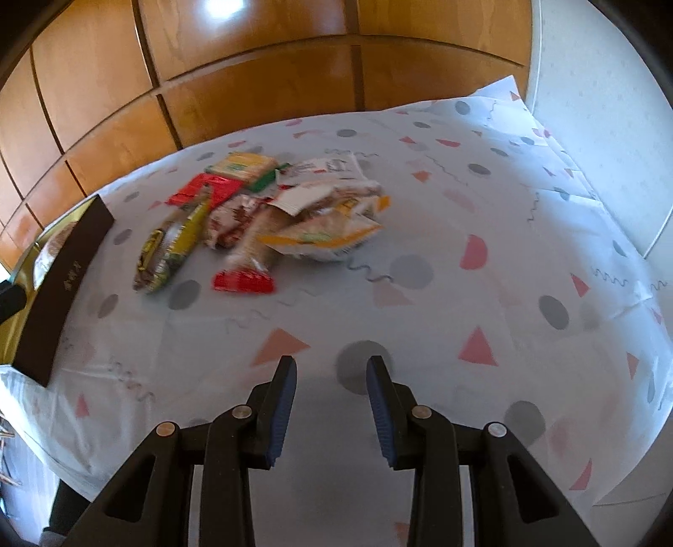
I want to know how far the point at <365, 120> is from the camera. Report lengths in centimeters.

36.2cm

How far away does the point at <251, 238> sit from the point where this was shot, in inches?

6.7in

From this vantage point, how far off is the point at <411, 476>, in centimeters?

9.6cm

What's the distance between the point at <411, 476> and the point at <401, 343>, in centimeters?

7.3cm

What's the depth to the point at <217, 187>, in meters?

0.251m

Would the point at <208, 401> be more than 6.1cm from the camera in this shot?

Yep

